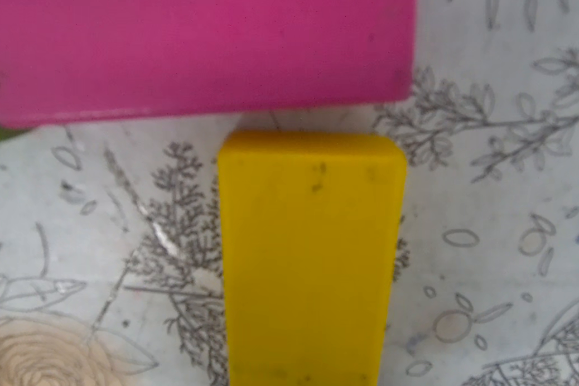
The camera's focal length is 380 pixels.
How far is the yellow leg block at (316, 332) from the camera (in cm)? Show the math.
Real size: about 2.9 cm
Edges: (227, 332), (384, 332)
Size in the image = 384 - 227 = 157 px
Distance = focal length * real size / size in the image = 380 * 2.9 / 157 = 7.0 cm
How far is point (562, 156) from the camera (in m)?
0.076
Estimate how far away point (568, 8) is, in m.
0.066
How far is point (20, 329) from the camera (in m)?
0.084
